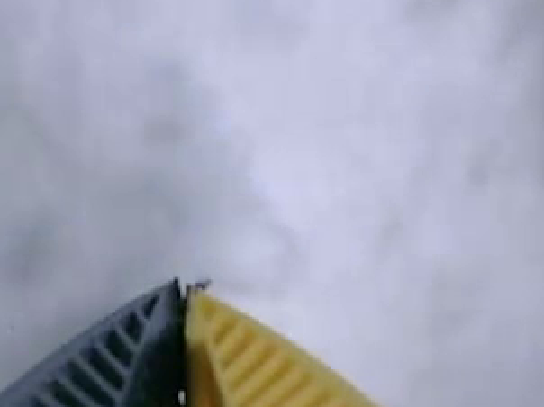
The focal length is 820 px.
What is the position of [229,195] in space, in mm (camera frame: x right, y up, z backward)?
(-7, 1, -131)

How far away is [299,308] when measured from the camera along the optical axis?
0.134 meters

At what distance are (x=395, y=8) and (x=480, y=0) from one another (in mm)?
13

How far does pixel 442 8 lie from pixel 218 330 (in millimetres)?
59

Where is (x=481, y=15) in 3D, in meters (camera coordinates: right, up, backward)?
(0.032, 0.029, -0.126)

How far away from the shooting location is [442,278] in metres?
0.133

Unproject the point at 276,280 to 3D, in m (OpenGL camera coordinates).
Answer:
(0.001, -0.012, -0.133)

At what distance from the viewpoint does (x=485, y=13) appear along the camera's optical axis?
12.6 cm

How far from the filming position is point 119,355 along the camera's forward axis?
4.40 inches

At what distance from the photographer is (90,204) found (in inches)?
5.18

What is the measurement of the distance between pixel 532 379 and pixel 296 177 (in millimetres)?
49

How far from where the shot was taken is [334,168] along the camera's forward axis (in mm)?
130

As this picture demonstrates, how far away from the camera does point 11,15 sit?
0.415ft

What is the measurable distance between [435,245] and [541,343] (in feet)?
0.075

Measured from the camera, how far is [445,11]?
0.412 ft

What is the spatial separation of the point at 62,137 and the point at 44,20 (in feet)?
0.062

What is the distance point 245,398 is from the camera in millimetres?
103

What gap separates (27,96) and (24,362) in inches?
1.74
